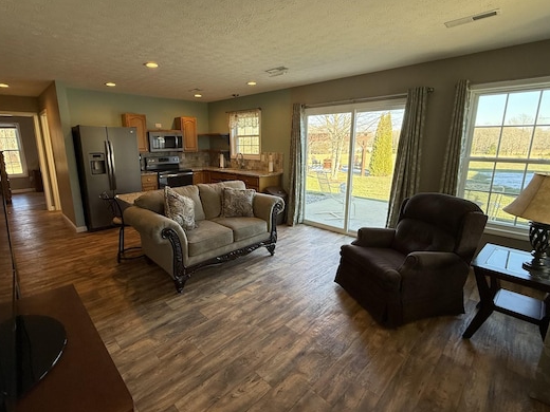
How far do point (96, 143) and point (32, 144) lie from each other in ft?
19.6

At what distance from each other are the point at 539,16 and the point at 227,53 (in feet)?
8.65

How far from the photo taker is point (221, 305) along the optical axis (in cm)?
254

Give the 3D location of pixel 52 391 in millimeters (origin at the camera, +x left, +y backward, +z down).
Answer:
(753, -878, 624)

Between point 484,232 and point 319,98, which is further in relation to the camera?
point 319,98

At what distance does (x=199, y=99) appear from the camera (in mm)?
5869

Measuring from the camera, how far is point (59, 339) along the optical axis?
1.07 meters

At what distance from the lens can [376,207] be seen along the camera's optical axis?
4.53 m

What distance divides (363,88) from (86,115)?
15.2 feet

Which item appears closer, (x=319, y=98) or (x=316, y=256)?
(x=316, y=256)

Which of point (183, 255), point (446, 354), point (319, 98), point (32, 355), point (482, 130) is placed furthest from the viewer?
point (319, 98)

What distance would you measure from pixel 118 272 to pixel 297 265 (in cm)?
215

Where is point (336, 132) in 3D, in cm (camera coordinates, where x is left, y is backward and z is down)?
(-100, -443, -122)

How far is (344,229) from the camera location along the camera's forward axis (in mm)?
4552

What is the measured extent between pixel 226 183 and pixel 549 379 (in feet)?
11.2

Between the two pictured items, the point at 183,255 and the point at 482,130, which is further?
the point at 482,130

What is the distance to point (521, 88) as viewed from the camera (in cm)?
287

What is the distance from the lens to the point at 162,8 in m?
1.81

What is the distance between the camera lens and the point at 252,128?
5.56 metres

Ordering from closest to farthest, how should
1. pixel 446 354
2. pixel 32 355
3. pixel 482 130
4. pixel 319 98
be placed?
pixel 32 355 → pixel 446 354 → pixel 482 130 → pixel 319 98

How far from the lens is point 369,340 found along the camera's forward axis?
218cm

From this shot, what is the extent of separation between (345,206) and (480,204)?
1.75 meters

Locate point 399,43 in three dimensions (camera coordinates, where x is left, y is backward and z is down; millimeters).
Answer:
(-1225, -2680, -1622)
